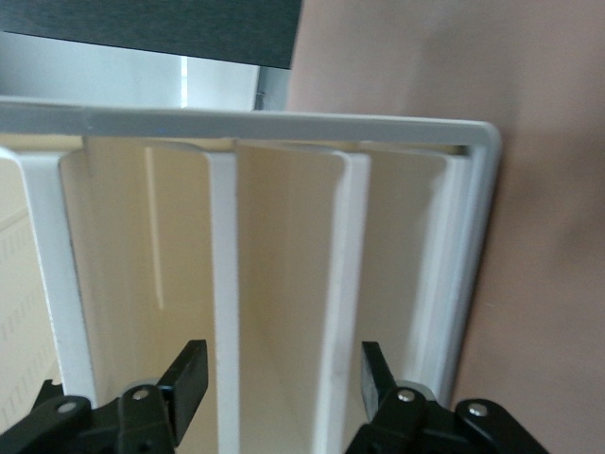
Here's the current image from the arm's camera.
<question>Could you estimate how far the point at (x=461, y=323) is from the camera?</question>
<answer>That's 9.6 inches.</answer>
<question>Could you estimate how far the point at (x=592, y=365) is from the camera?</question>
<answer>That's 6.7 inches.</answer>
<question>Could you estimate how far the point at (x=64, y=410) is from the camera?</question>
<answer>That's 4.0 inches.</answer>
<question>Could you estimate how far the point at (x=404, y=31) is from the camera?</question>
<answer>That's 12.0 inches.</answer>
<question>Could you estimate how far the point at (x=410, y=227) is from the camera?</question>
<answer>That's 9.9 inches.</answer>
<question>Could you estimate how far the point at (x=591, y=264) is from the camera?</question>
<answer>That's 6.7 inches.</answer>
